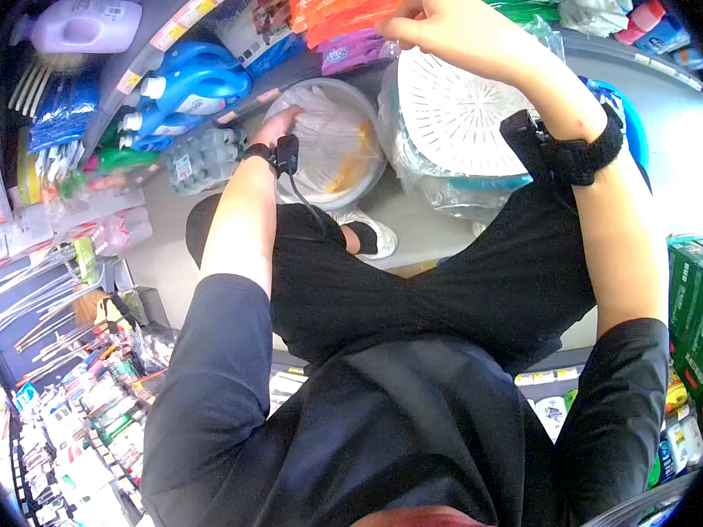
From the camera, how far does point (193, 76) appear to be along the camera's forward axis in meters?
0.459

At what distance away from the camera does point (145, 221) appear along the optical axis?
1282 millimetres

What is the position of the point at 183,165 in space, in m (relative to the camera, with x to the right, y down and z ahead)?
(-0.551, -0.319, 0.716)

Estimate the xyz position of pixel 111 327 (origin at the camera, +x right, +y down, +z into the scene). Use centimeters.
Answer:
(-180.2, 49.8, 137.6)

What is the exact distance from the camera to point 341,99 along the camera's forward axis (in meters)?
0.540

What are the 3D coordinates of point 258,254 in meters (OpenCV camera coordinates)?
(-0.109, -0.011, 0.303)

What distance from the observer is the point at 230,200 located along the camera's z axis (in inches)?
12.49

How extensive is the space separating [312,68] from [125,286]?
7.063 feet

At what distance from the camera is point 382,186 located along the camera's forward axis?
745mm

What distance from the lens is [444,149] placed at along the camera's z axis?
0.406m

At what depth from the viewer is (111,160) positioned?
2.481ft

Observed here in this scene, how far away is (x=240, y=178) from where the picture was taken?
34.0 centimetres

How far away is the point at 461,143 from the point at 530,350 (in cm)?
36.2

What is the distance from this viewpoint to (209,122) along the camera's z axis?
2.293ft
